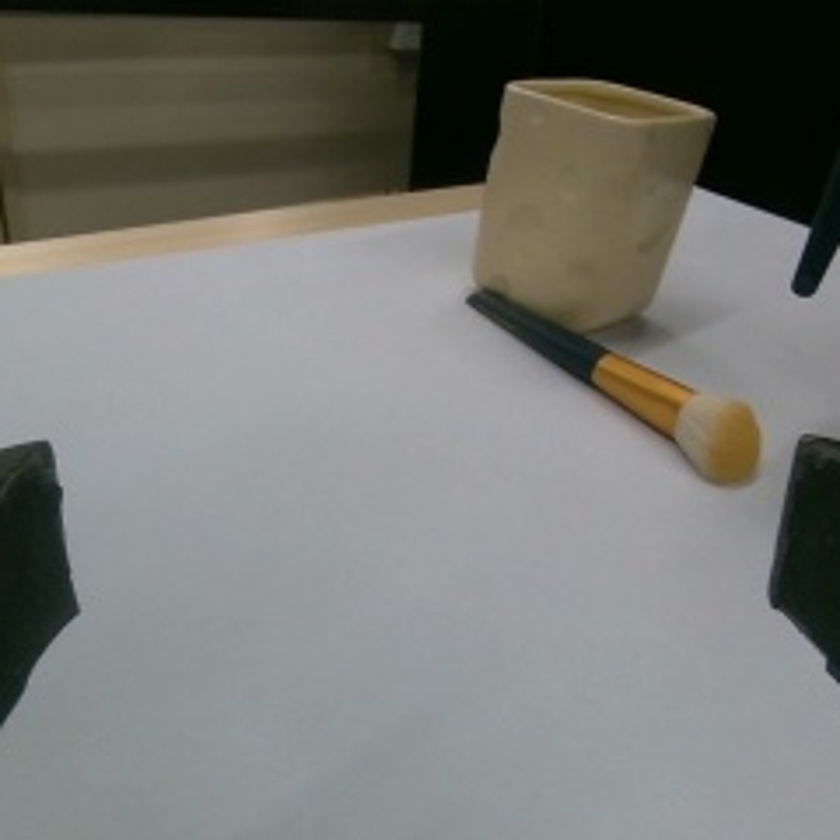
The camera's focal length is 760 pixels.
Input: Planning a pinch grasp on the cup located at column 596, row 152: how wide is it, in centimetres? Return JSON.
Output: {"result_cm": 9.7}
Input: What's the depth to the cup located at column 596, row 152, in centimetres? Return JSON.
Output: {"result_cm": 33.2}
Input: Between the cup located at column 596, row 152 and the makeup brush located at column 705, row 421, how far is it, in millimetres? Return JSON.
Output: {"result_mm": 128}
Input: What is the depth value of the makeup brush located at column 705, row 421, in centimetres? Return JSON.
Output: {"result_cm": 29.3}
